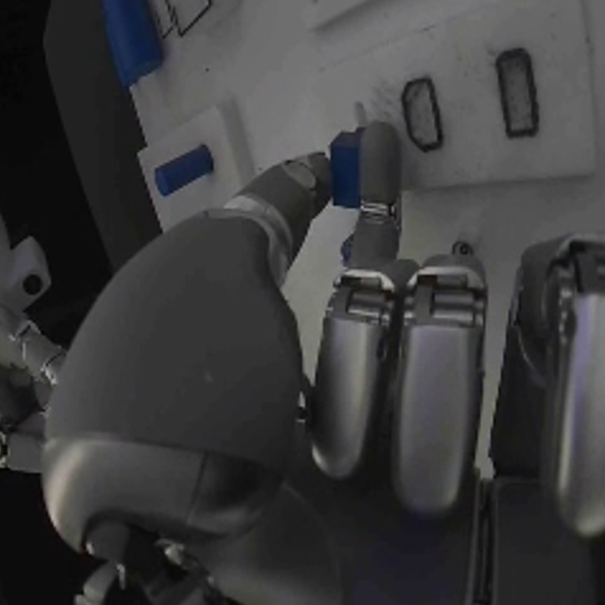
### Pixel x=453, y=186 or pixel x=591, y=143, which one's closer?
Pixel x=591, y=143.

### Is pixel x=306, y=319 in front of pixel x=242, y=47, as seen from the camera?
No.

### Estimate how far from the lens pixel x=191, y=163 is. In cm, please. Roughly is fine.
About 20 centimetres.

